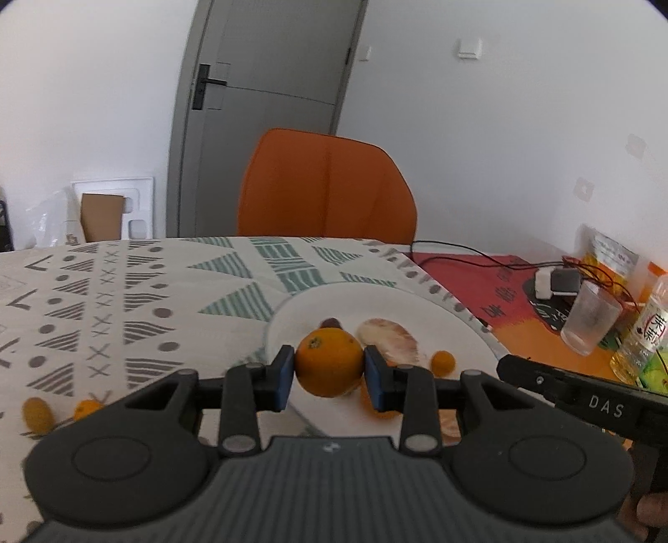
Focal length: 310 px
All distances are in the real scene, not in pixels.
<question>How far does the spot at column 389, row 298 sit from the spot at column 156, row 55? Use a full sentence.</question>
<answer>The vector from the spot at column 156, row 55 to the spot at column 389, row 298 has a length of 60.6 inches.</answer>
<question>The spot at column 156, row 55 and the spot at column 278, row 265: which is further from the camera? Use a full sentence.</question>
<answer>Out of the spot at column 156, row 55 and the spot at column 278, row 265, the one further from the camera is the spot at column 156, row 55.</answer>
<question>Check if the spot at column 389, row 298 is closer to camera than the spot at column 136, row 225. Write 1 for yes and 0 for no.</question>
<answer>1</answer>
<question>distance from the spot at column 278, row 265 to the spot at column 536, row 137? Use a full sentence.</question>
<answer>Measured in 3D, the distance from the spot at column 278, row 265 to the spot at column 536, row 137 is 31.8 inches.</answer>
